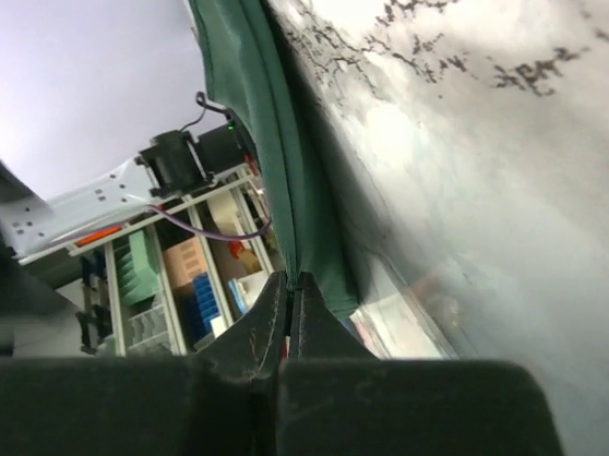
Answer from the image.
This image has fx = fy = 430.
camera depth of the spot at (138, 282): 271.7cm
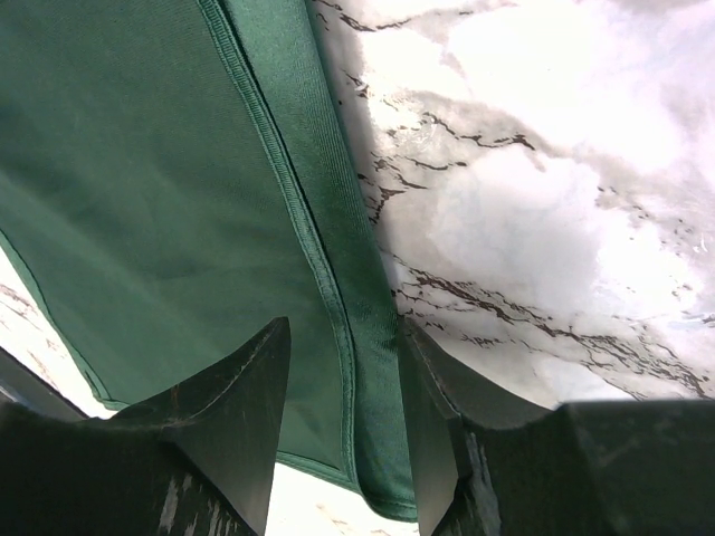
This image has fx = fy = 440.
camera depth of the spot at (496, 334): 13.7cm
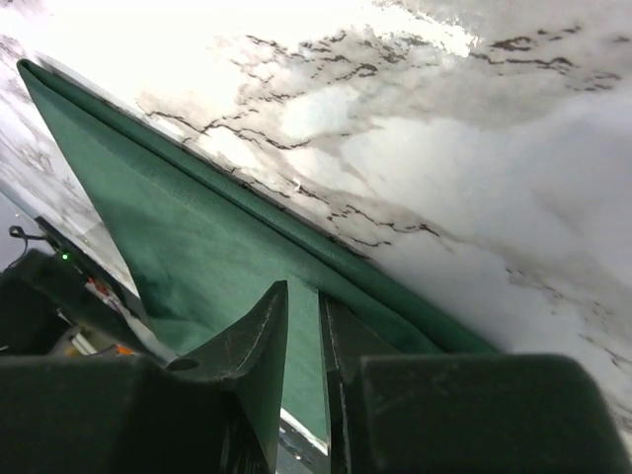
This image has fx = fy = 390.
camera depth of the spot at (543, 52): 6.0cm
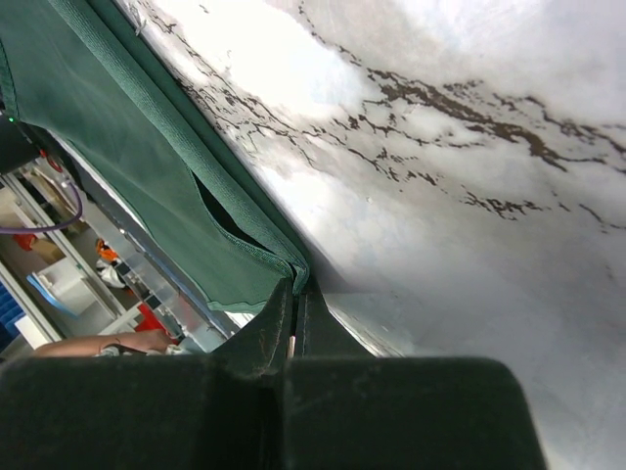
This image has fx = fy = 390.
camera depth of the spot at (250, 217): 13.0cm
